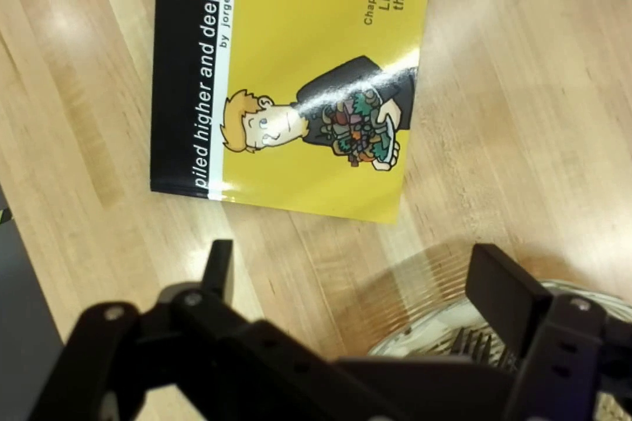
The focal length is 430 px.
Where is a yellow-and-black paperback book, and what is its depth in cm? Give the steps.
Position in the image: (282, 86)
Edge pixels: (152, 101), (411, 111)
Size in pixels = sqrt((411 - 152)**2 + (111 - 101)**2) = 259 px
Actual size ~ 19.1 cm
Distance = focal length * actual size / size in pixels = 430 * 19.1 / 259 = 31.7 cm
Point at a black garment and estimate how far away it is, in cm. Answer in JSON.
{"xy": [358, 72], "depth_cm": 28.5}
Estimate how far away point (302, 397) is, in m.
0.074
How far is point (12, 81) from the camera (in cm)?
38.3
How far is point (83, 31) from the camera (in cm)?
35.5
